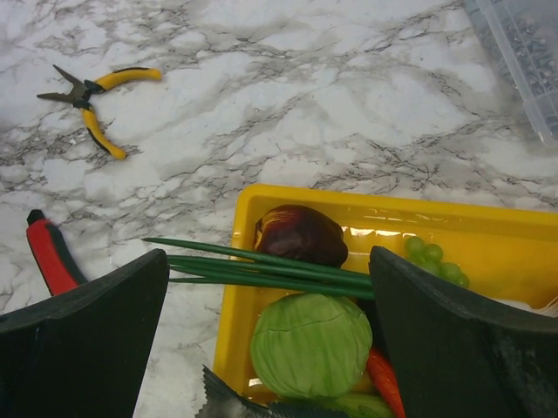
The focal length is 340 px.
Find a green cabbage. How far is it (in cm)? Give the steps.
Location: (310, 343)
Edges: (250, 346), (370, 346)
Size in pixels = 370 - 250 = 120 px
Physical size ~ 9.3 cm
Distance = focal length * physical size / size in pixels = 340 * 9.3 / 120 = 26.4 cm
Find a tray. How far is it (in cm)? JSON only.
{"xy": [504, 248], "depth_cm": 33.0}
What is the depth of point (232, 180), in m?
0.38
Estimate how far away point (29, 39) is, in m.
0.44
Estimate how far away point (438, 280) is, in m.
0.10
